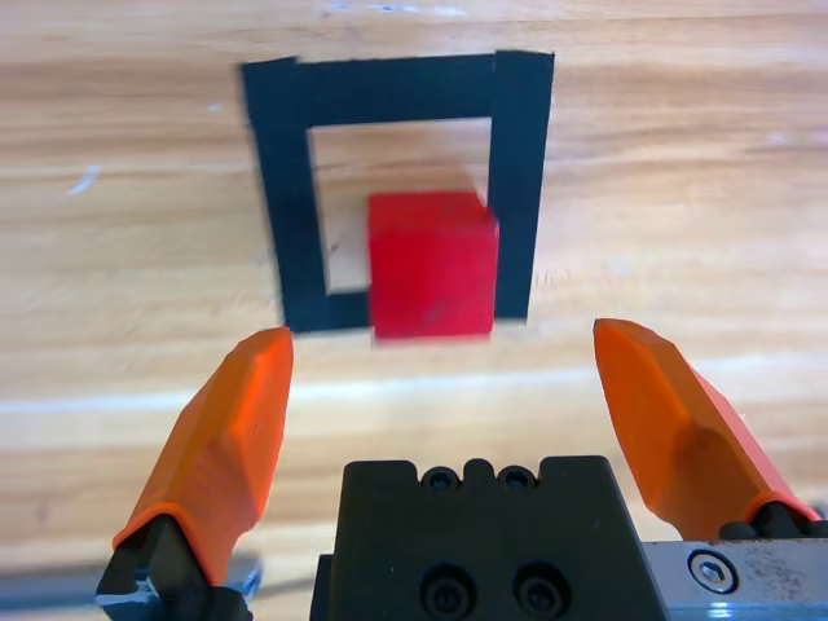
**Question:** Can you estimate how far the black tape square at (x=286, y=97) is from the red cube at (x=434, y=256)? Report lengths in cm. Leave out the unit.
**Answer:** 7.3

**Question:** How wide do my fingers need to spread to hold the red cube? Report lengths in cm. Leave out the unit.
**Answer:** 3.9

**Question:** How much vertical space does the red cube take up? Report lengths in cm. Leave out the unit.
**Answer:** 4.0

